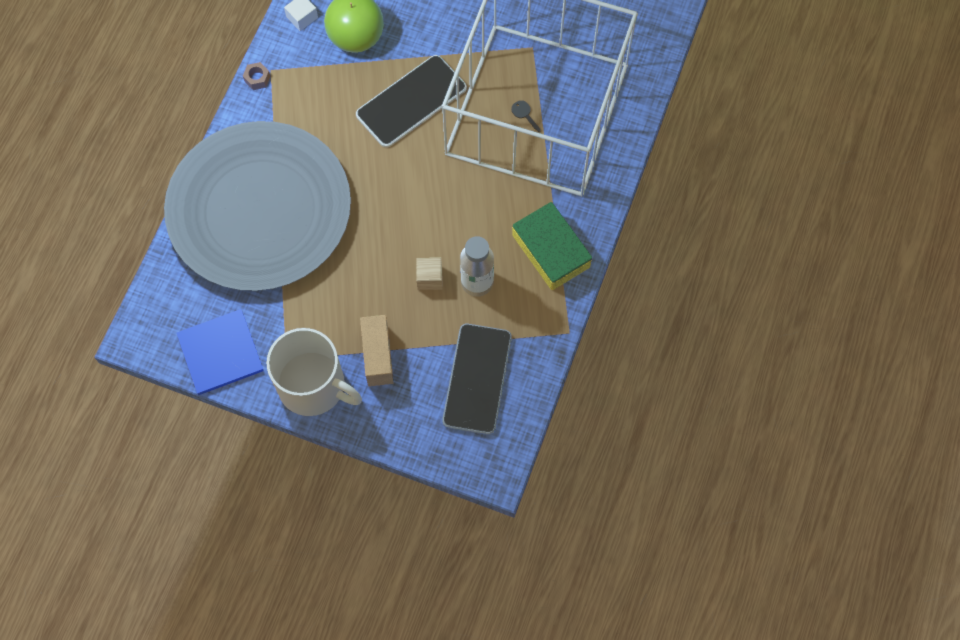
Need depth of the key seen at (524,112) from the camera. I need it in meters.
Close to 1.92m.
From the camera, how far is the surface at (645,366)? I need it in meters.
About 2.47m.
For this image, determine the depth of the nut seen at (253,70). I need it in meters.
1.93m.
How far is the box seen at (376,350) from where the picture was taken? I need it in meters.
Depth: 1.75m.
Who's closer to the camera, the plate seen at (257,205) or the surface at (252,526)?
The plate seen at (257,205) is nearer the lens.
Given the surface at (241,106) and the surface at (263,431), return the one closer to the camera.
Closer: the surface at (241,106)
